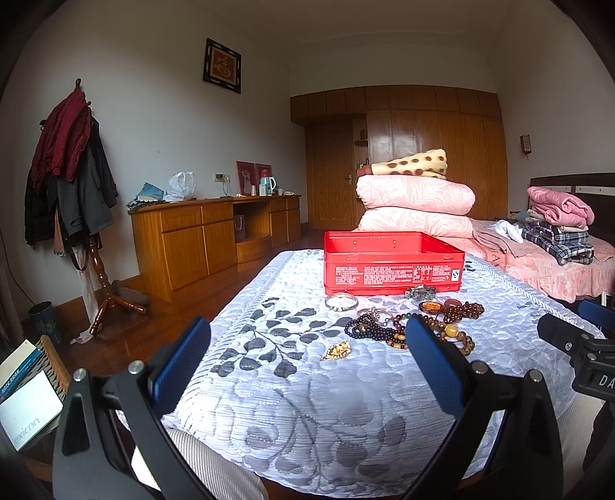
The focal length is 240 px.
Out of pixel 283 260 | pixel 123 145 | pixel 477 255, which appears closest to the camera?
pixel 283 260

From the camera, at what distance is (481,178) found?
2.820 meters

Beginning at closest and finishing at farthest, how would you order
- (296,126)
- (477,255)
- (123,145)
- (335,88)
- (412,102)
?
(477,255), (123,145), (412,102), (335,88), (296,126)

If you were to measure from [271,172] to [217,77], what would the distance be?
65.06 inches

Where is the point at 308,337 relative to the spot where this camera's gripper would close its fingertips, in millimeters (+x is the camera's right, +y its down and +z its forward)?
(0, 60, 122)

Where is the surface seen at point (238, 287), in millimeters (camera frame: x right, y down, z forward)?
(-540, 269, 1759)

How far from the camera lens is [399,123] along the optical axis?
313.8cm

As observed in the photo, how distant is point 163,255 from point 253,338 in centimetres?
147.0

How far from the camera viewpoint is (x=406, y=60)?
2731mm

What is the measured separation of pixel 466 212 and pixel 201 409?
1.335 metres

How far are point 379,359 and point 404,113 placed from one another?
3.950 metres

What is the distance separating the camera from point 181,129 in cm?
181.5

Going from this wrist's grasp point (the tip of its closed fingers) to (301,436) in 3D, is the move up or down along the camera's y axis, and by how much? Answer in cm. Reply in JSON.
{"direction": "down", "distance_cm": 9.7}

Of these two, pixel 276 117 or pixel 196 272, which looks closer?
pixel 196 272

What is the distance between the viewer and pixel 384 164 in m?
1.218

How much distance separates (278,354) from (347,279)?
17.5 cm

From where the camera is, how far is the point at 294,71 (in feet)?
11.526

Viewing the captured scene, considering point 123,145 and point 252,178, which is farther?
point 252,178

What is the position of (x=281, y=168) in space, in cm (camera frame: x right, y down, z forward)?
(-43.3, -134.6, 361.5)

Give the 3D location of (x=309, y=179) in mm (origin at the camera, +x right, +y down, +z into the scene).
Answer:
(28, -1423, 4430)

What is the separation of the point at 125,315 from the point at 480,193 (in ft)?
14.690

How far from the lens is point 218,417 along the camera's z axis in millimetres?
143

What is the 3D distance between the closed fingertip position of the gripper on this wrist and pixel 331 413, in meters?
0.089

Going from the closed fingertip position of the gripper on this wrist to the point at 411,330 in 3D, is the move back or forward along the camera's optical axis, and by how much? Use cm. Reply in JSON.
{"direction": "back", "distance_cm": 3.1}

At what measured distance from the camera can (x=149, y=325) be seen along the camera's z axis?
3.745ft

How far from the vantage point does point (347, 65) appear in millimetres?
3154

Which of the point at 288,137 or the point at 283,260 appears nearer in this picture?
the point at 283,260
